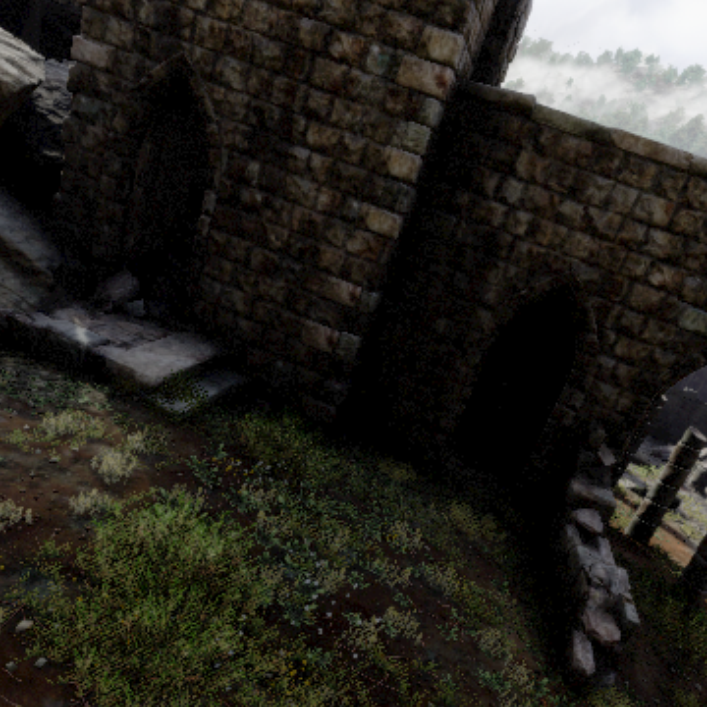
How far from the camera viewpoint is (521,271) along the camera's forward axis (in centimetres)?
1077

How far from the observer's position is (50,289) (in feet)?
35.0

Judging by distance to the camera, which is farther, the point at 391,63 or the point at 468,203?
the point at 468,203

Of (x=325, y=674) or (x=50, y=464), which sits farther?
(x=50, y=464)

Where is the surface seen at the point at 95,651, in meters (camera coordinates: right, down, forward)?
(-1.86, 2.15, 4.26)

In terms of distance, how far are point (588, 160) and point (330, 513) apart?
22.1 ft

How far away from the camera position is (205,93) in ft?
34.3

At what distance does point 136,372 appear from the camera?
9.09 metres

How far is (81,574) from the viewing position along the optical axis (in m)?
5.18

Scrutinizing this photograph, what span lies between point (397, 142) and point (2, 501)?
7239mm

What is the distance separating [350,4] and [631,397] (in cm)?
745

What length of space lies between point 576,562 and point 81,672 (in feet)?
22.7

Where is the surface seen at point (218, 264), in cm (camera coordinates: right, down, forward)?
(-230, -144, 1103)

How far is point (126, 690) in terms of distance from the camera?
3.91m

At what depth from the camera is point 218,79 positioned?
34.2 ft

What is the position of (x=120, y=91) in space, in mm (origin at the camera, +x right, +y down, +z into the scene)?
(-3798, -4175, 10929)

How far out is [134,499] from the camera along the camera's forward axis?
6.56 metres

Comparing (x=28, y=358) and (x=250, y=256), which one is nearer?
(x=28, y=358)

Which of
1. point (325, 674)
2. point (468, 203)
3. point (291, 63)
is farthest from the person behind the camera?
point (468, 203)

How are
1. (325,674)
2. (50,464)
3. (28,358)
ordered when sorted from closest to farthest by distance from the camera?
(325,674) < (50,464) < (28,358)

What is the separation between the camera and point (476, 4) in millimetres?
9571

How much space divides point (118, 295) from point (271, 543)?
6.43m

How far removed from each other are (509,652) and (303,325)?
6.11 metres
